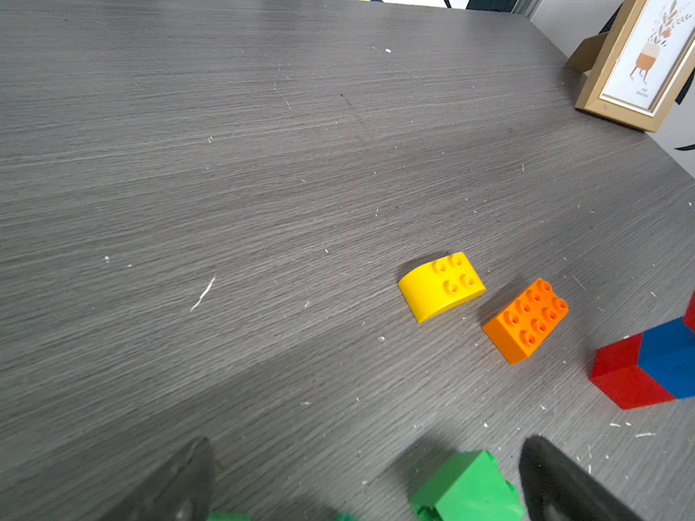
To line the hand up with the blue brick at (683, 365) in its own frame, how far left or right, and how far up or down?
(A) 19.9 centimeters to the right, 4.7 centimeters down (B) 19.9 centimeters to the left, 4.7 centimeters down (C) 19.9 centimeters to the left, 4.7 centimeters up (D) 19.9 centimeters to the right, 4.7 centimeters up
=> (A) 19.9 centimeters to the right, 4.7 centimeters down
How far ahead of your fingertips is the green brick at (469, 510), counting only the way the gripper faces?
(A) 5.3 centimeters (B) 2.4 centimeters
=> (B) 2.4 centimeters
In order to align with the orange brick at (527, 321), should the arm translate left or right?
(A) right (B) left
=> (A) right
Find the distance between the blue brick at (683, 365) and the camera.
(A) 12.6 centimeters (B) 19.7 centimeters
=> (B) 19.7 centimeters
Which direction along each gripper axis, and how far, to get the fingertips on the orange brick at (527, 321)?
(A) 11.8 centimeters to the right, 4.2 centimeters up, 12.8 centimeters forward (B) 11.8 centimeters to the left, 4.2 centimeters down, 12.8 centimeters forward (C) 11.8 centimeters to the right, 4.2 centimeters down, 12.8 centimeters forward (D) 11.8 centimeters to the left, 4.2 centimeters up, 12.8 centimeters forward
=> (C) 11.8 centimeters to the right, 4.2 centimeters down, 12.8 centimeters forward
